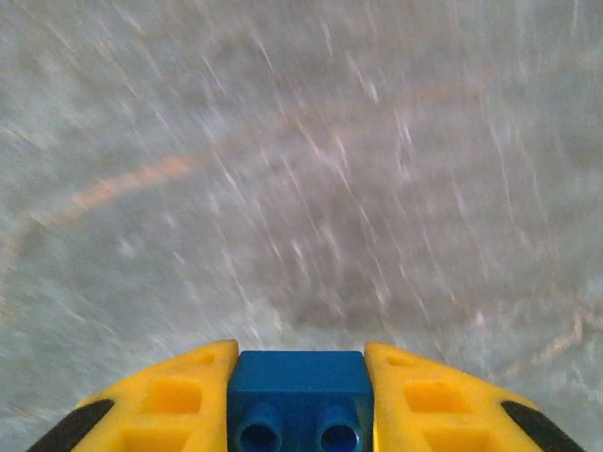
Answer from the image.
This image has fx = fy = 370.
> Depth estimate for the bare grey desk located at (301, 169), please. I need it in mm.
138 millimetres.
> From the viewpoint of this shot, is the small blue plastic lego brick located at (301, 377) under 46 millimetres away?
No.
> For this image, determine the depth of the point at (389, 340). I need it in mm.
134 millimetres.
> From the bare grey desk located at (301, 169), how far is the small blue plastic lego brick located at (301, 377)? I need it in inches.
3.2 inches.
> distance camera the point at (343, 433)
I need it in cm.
7.1 centimetres.
